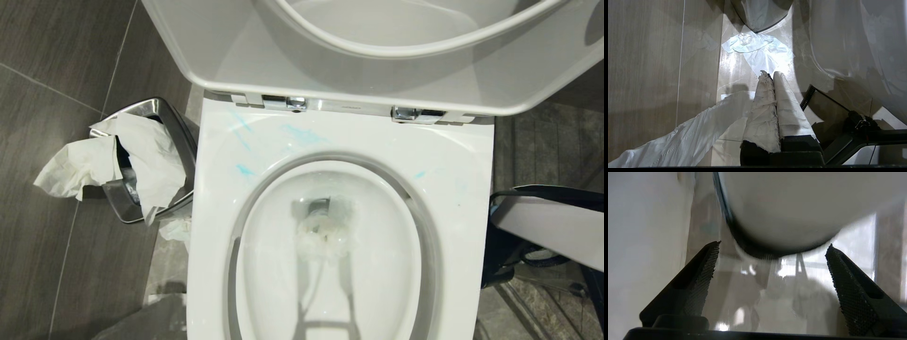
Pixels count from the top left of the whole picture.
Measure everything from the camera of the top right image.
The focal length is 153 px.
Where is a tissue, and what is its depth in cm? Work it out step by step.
Location: (759, 50)
Edge pixels: (748, 64), (771, 35)
Size in pixels = sqrt((771 - 748)^2 + (64 - 35)^2) = 37 px
Actual size ≈ 12.9 cm
Distance = focal length * actual size / size in pixels = 153 * 12.9 / 37 = 53.3 cm
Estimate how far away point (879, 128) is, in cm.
39.5
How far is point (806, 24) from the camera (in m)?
0.543
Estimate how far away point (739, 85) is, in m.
0.554
